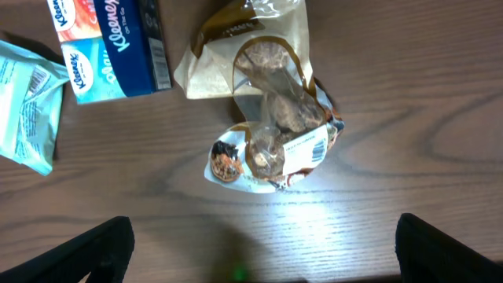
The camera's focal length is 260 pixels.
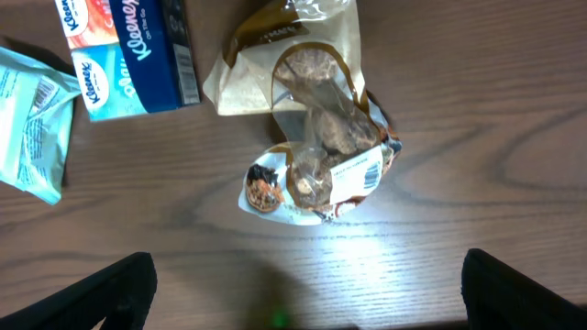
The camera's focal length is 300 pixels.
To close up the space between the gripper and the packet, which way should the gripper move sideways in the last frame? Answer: left
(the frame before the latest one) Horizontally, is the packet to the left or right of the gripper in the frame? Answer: left
